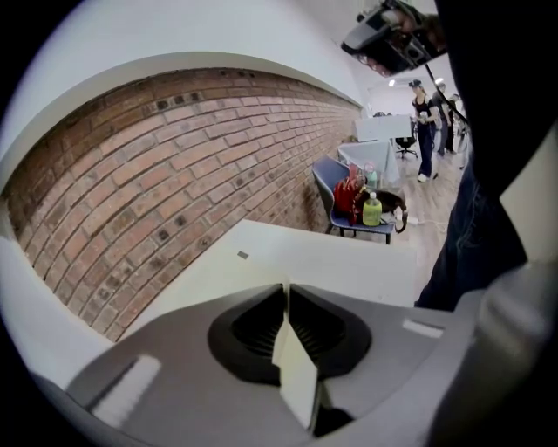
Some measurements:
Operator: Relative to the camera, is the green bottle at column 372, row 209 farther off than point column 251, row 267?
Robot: yes
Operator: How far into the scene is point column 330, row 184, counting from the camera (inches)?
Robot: approx. 32.2 in
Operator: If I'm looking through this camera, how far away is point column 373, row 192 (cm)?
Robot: approx. 60.9 cm
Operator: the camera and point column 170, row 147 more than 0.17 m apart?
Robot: yes
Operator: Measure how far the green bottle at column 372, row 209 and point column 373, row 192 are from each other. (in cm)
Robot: approx. 9.6 cm
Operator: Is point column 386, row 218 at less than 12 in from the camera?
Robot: no
